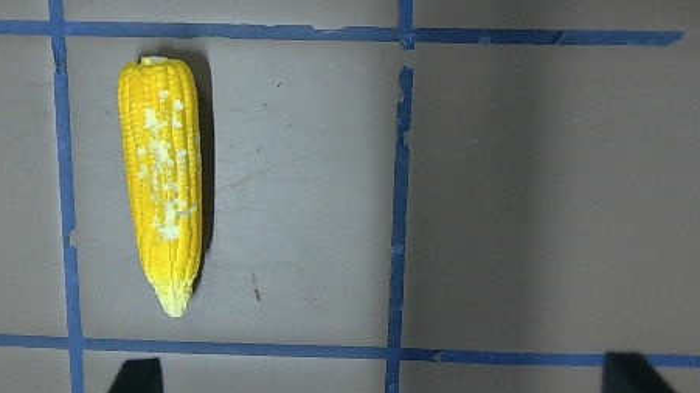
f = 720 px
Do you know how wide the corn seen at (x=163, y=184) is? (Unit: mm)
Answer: 48 millimetres.
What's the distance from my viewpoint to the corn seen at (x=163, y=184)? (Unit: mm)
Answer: 464 millimetres.
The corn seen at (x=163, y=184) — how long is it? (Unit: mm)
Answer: 183 millimetres.
